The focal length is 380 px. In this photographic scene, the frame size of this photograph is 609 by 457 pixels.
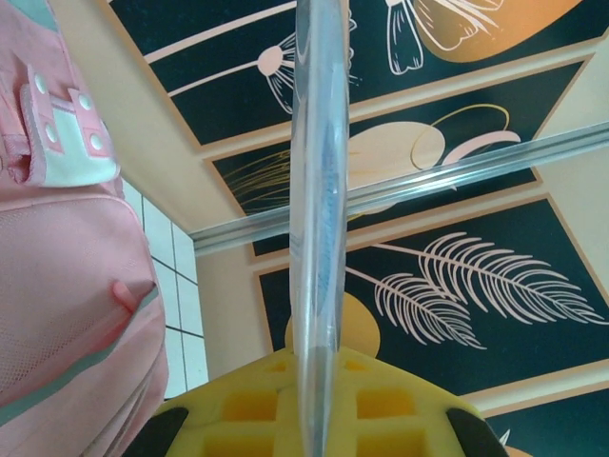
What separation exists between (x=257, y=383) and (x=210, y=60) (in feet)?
1.44

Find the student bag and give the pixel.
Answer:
(67, 286)

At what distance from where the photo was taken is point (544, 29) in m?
0.49

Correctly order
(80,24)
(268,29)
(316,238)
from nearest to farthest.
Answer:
(316,238) < (80,24) < (268,29)

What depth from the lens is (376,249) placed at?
2.524ft

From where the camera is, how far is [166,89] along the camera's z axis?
0.46m

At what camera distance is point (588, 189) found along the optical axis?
2.461ft

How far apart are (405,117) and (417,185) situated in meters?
0.21

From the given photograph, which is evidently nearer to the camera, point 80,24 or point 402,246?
point 80,24

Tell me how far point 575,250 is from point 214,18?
0.74 m

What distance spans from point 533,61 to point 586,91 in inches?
6.88

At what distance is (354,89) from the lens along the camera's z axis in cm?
53.0

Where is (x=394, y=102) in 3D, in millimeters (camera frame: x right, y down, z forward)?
(139, -195, 571)

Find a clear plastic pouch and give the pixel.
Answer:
(320,143)

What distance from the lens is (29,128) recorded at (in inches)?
9.13

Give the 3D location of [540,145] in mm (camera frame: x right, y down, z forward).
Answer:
(486, -175, 763)

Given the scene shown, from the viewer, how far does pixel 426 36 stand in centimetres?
47.0

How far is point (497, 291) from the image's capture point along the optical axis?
2.301ft

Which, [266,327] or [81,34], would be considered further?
[266,327]
